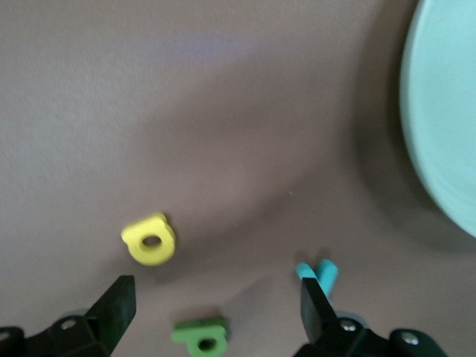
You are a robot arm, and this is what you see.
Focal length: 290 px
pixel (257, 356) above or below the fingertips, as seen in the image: below
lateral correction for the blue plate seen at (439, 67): right
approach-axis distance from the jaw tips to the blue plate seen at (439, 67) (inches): 0.2
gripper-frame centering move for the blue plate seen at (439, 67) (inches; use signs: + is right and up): [4.7, 4.8]
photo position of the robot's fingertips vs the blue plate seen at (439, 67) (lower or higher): lower
